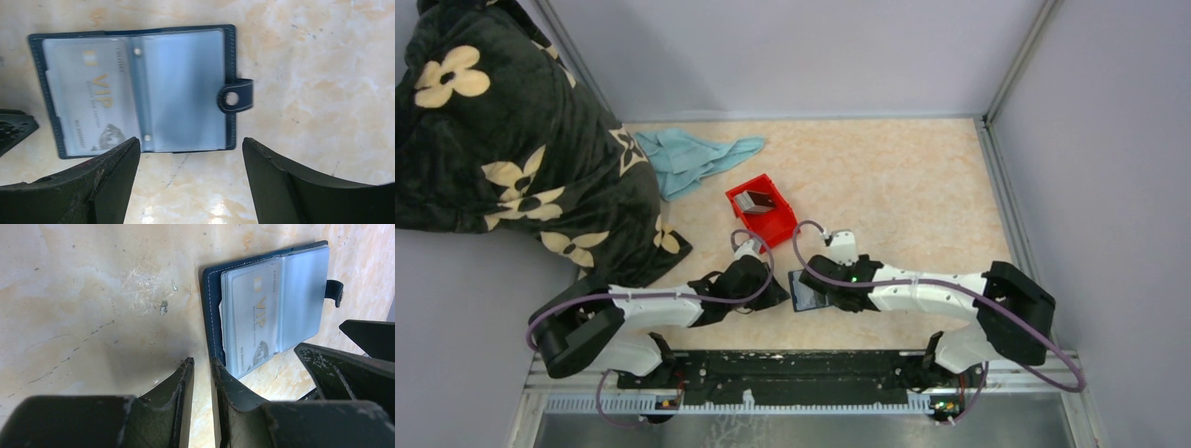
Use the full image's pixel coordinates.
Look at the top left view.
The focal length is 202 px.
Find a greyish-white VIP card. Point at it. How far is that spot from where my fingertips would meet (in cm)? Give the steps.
Where the fingertips would meet: at (192, 141), depth: about 14.9 cm
Greyish-white VIP card: at (93, 103), depth: about 15.9 cm
Forward = object depth - fingertip depth = 15.9 - 14.9 = 1.0 cm
Right of the fingertips: about -7.9 cm
Down from the fingertips: about -2.9 cm
Total distance = sqrt(forward^2 + right^2 + down^2) = sqrt(1.0^2 + (-7.9)^2 + (-2.9)^2) = 8.5 cm
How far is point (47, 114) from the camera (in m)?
0.169
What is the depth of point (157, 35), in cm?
15.2
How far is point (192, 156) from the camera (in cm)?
19.0
